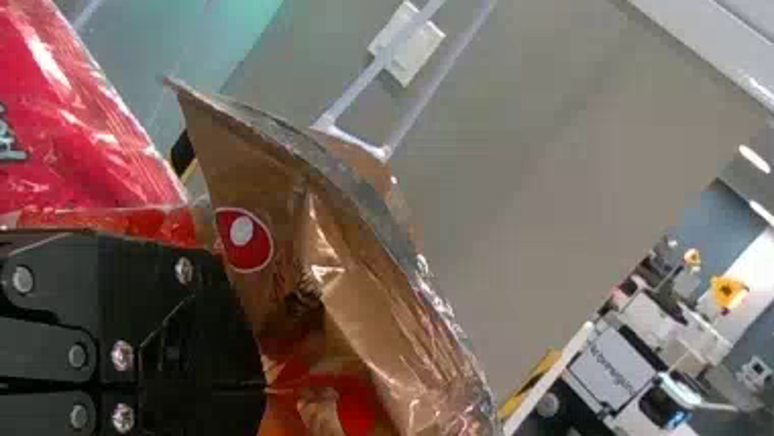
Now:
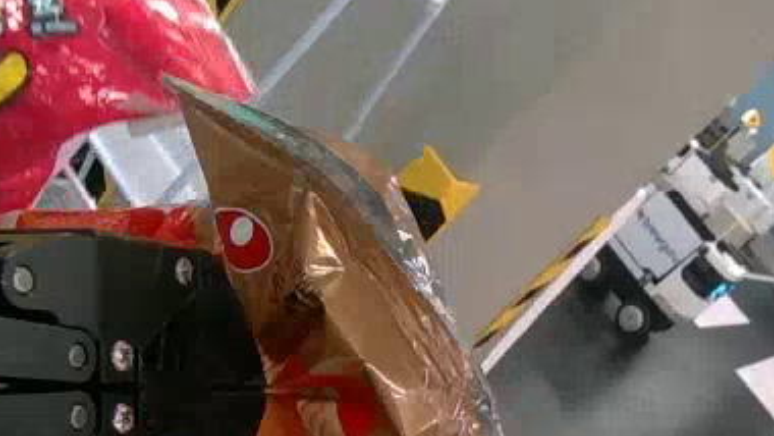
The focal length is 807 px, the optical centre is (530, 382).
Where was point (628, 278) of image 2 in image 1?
[587, 412]
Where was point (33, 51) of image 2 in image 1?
out of view
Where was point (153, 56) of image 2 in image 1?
[96, 178]
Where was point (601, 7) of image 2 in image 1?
[534, 155]
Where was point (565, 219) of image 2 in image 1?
[517, 354]
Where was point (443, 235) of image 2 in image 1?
hidden
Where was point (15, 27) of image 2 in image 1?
out of view
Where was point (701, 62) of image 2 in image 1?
[633, 201]
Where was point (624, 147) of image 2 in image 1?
[568, 283]
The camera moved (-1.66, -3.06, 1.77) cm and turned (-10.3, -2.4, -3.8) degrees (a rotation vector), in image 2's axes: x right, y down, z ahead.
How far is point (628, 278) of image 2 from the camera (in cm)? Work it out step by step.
Match in image 1: (587, 412)
Lens distortion: small
With the camera's turn undone = (587, 412) rotated by (10.3, 2.4, 3.8) degrees = (625, 271)
Disparity in y = 271 - 278 = -7 px, too small to triangulate
Estimated depth ≈ 417.0 cm
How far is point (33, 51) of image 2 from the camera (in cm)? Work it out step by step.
Match in image 1: out of view, so can't triangulate
Estimated depth ≈ 26.3 cm
